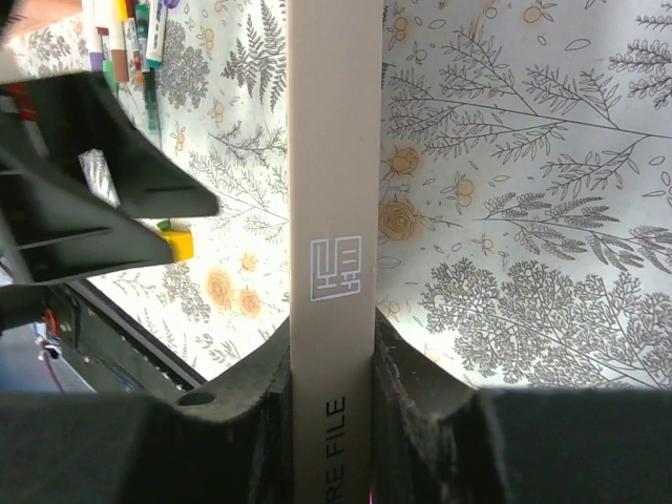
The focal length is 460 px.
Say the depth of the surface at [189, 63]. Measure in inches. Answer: about 15.8 in
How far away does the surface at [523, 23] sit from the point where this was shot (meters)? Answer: about 0.241 m
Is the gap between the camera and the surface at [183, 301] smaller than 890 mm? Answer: yep
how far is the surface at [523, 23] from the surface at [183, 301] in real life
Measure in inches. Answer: about 15.3 in
